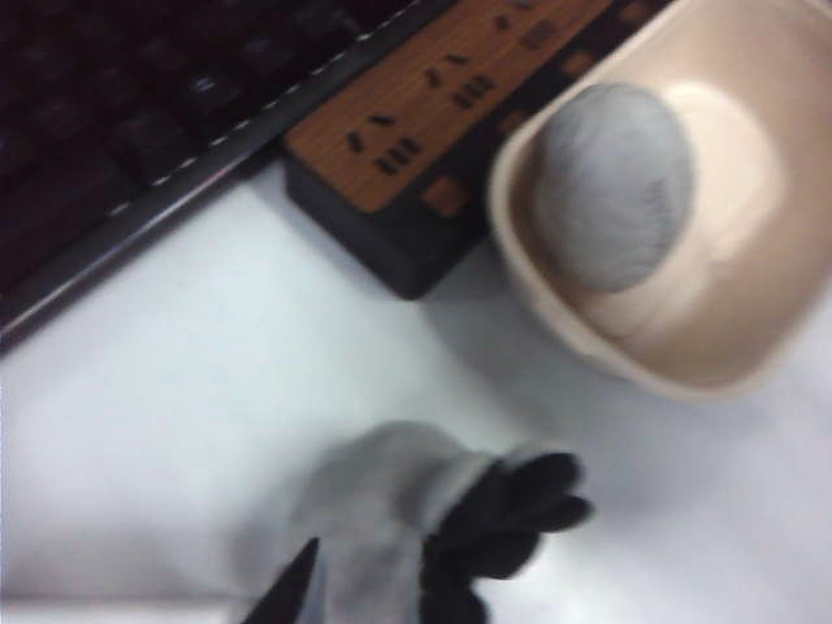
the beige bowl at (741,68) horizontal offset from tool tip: 5.9 inches to the right
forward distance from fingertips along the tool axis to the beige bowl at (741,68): 9.0 inches
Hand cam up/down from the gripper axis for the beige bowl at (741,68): up
